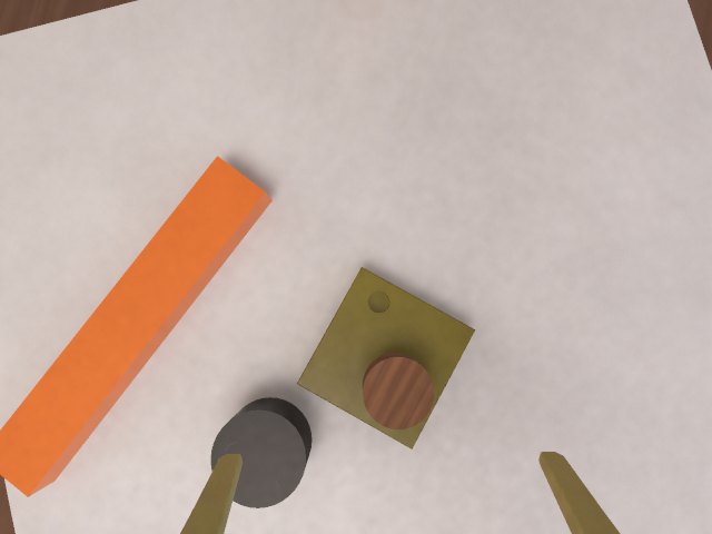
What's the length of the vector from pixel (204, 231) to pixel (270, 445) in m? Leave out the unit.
0.099
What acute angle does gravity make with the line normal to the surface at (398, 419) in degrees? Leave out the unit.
0
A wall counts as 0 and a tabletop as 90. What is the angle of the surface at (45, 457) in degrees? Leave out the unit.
90
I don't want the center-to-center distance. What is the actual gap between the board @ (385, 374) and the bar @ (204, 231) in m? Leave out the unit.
0.056
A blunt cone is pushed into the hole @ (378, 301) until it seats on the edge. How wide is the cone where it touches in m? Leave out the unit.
0.010
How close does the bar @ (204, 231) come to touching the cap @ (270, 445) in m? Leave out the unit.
0.050
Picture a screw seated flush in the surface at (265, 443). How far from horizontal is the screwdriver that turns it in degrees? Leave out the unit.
90
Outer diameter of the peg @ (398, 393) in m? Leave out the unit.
0.030
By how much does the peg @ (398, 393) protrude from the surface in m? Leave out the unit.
0.016
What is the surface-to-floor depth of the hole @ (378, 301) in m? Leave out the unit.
0.003
